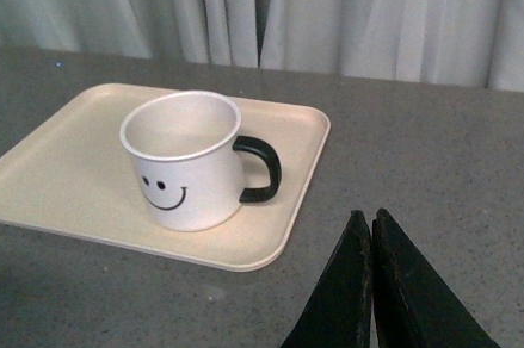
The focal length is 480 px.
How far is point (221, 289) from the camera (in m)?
0.352
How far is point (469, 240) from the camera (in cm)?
39.0
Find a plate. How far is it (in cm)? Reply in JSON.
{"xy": [57, 171], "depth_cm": 46.4}
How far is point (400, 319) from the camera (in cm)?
7.3
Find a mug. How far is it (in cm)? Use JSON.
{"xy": [184, 161], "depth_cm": 34.0}
